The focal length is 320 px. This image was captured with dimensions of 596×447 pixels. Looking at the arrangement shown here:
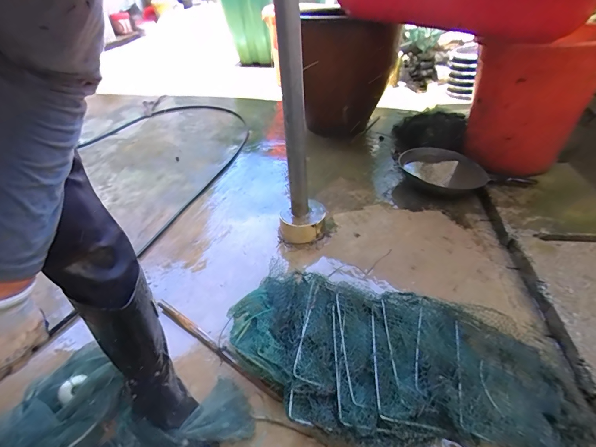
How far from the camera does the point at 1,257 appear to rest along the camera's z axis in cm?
32.0

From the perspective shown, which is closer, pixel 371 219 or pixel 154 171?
pixel 371 219

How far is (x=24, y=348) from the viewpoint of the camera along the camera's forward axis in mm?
369

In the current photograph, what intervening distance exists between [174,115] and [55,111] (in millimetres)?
1702

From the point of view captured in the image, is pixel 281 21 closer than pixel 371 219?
Yes

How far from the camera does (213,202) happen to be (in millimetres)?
1284

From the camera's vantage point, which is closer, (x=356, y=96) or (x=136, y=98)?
(x=356, y=96)

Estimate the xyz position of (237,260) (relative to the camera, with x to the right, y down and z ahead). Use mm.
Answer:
(-193, 119, 1023)

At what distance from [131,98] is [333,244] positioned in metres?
1.73

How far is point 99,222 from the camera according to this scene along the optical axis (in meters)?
0.45

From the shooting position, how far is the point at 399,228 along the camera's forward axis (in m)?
1.14

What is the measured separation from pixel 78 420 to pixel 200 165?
110.2 centimetres

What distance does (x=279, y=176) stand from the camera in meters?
1.41

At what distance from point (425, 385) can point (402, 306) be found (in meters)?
0.19

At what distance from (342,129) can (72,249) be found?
4.769ft

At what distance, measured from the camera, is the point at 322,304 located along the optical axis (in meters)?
0.80

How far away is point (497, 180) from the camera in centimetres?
126.7

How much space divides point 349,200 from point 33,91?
1.09 meters

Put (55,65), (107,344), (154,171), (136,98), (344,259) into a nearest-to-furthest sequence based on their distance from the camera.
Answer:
1. (55,65)
2. (107,344)
3. (344,259)
4. (154,171)
5. (136,98)

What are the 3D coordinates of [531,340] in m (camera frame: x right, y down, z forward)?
(0.588, 0.294, 0.810)

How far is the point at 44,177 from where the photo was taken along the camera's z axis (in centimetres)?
33.7

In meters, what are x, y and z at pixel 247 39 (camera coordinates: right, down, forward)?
(-0.383, -1.401, 2.450)

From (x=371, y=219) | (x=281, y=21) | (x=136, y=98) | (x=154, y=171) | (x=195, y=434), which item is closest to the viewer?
(x=195, y=434)
